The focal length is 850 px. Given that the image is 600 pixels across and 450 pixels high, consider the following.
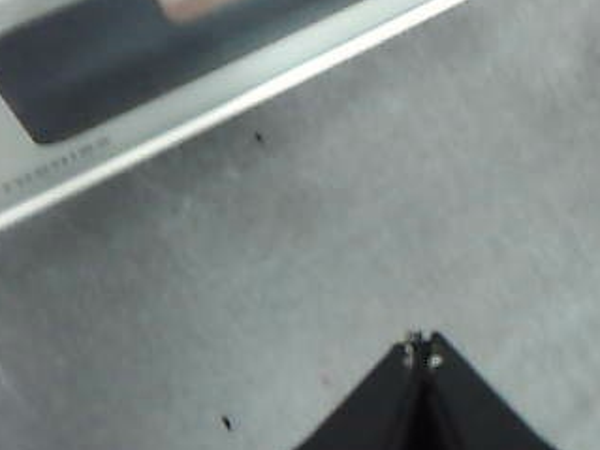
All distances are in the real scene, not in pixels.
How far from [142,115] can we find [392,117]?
4.91 inches

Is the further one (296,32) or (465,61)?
(465,61)

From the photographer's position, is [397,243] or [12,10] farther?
[397,243]

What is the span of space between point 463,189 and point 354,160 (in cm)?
5.2

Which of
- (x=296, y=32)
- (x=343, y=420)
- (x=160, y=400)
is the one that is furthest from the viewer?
(x=160, y=400)

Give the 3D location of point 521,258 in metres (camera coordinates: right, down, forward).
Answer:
(0.101, 0.016, 0.383)

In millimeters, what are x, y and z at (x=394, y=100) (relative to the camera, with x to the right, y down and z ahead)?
(44, -59, 399)

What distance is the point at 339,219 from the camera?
38.3 cm

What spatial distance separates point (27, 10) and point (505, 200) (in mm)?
237

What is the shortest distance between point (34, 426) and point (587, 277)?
0.793 ft

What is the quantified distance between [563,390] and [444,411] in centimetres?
29.0

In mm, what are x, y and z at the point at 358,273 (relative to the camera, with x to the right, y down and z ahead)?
(26, 22, 378)

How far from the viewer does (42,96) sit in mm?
266

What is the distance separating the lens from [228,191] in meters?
0.384

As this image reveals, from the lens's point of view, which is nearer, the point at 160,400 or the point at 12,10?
the point at 12,10

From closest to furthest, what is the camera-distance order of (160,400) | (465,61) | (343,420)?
(343,420) < (160,400) < (465,61)

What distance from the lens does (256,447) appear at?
1.176 ft

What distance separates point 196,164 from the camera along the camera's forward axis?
0.386m

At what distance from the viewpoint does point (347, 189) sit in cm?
38.7

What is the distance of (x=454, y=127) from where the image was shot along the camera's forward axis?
1.302ft

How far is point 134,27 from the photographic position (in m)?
0.256

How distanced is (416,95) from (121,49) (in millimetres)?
173

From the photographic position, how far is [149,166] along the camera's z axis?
0.385 metres
